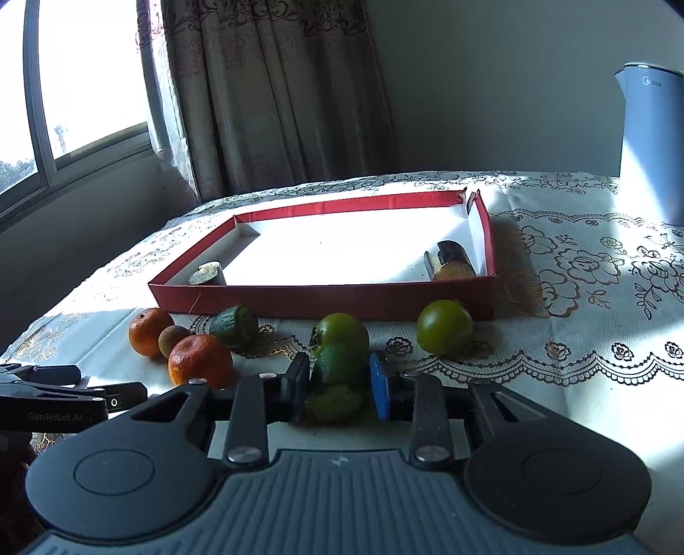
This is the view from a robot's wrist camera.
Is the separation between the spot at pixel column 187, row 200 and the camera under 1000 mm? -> Yes
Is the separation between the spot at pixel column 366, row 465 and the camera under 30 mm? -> No
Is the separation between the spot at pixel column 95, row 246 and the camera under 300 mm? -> No
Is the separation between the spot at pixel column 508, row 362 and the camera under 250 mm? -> Yes
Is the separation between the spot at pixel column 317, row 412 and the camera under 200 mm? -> Yes
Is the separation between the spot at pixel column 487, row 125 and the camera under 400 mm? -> No
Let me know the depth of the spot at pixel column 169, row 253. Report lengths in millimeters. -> About 470 mm
